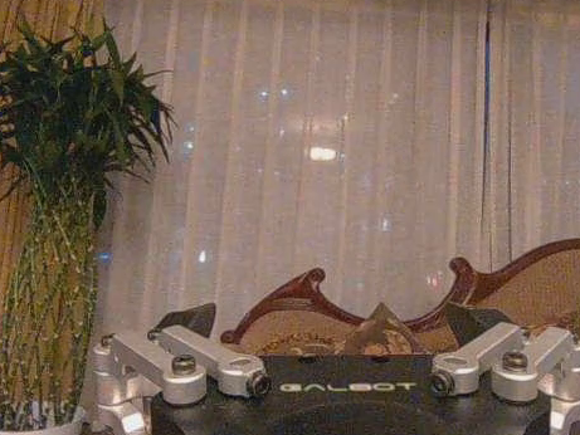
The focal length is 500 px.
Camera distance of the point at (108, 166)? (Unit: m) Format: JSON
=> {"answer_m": 1.92}
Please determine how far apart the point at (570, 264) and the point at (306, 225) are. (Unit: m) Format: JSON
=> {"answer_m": 1.23}
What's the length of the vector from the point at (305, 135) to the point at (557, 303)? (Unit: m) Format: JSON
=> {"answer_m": 1.42}
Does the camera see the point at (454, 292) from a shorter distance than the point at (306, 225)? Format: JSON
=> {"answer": true}
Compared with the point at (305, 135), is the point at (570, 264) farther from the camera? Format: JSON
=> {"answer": false}
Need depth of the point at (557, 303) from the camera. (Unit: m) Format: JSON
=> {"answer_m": 1.83}
